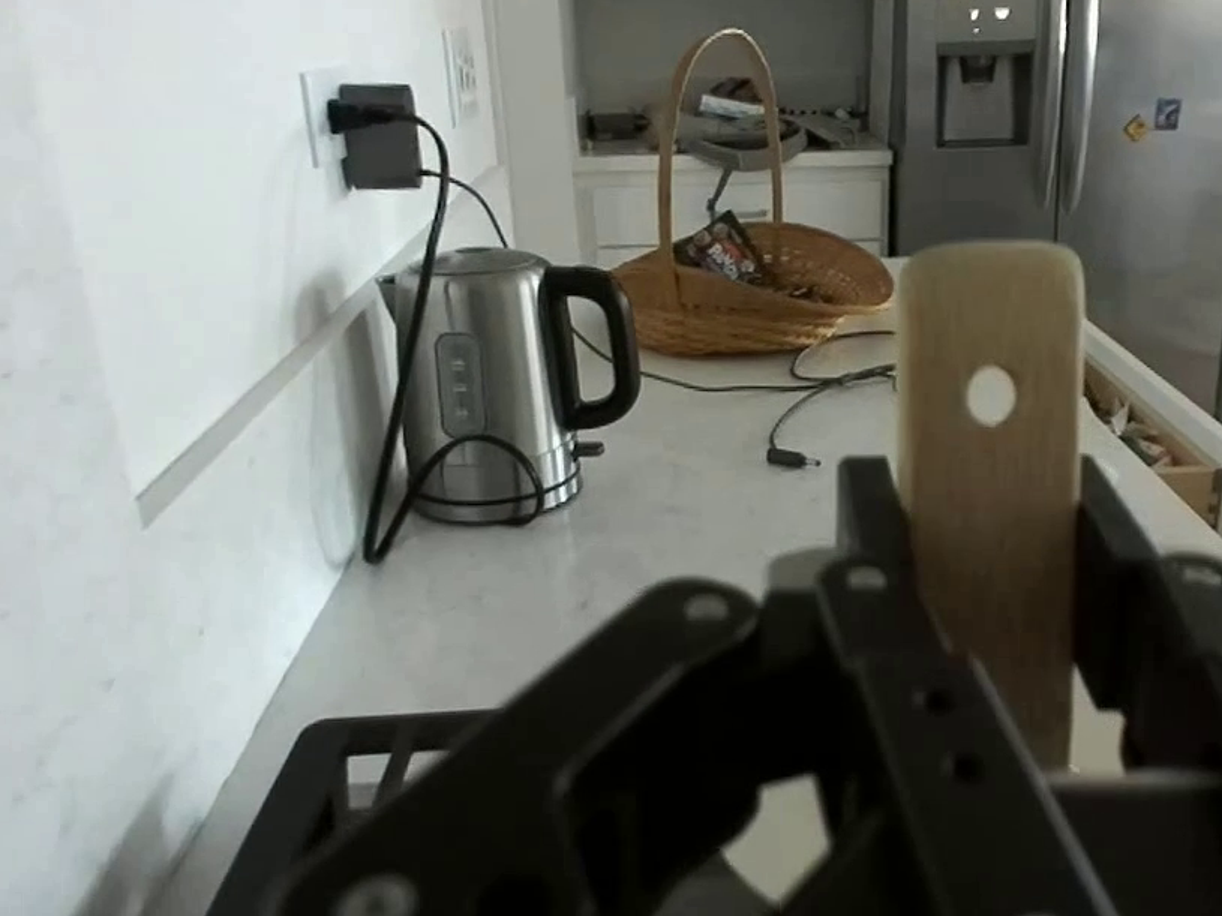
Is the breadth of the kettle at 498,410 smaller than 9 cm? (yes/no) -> No
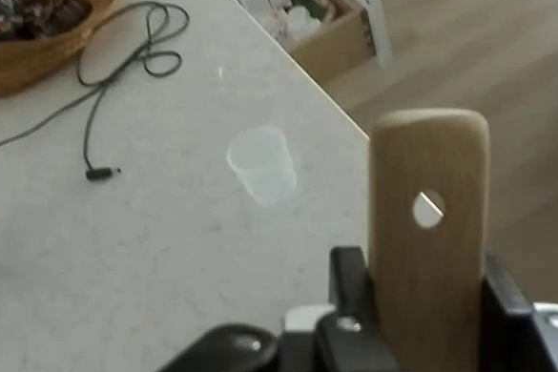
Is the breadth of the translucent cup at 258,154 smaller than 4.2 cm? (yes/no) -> No
